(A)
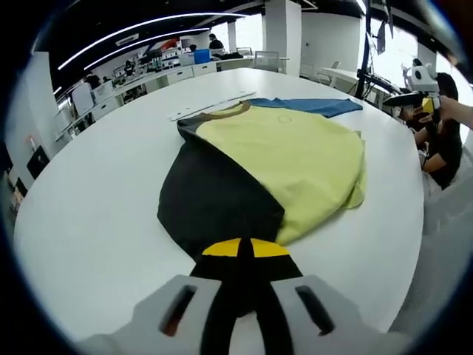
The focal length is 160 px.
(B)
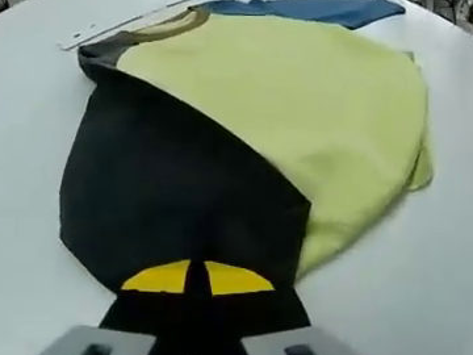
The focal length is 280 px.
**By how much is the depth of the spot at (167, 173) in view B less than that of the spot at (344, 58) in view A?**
2680mm

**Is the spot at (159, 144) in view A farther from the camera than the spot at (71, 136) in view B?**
yep

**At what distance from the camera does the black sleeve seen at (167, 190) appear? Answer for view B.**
around 144mm

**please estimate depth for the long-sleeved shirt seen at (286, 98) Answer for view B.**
around 213mm

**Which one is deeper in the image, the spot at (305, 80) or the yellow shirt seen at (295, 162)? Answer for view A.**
the spot at (305, 80)

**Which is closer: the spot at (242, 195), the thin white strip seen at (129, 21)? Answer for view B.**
the spot at (242, 195)

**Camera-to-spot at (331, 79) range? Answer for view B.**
around 234mm

